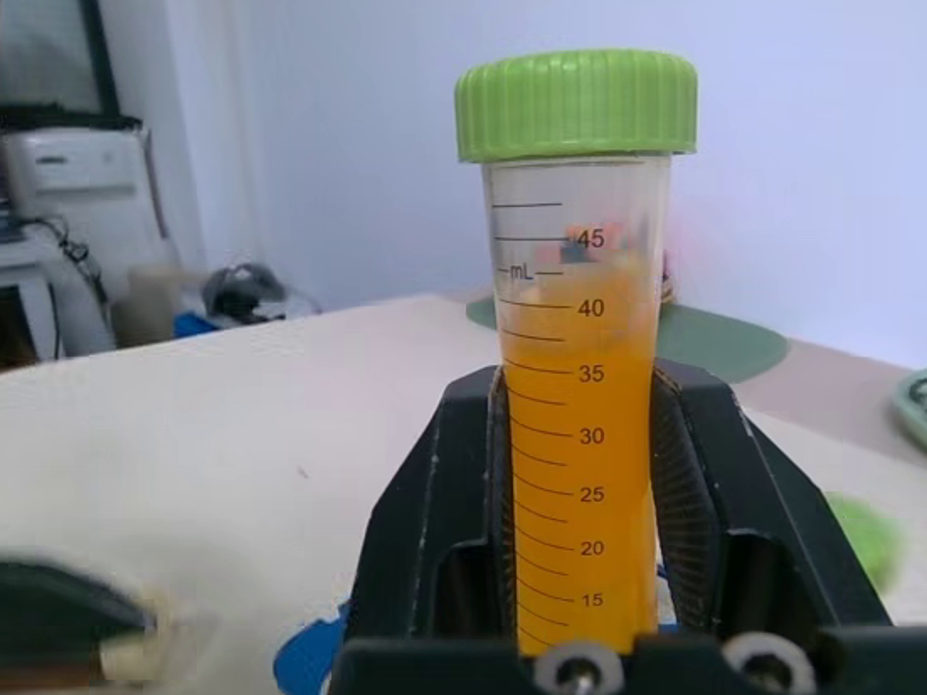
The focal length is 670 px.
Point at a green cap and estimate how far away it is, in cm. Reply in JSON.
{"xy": [577, 101], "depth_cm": 7.7}
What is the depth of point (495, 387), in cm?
9.8
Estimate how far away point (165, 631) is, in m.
0.270
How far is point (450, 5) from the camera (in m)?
0.823
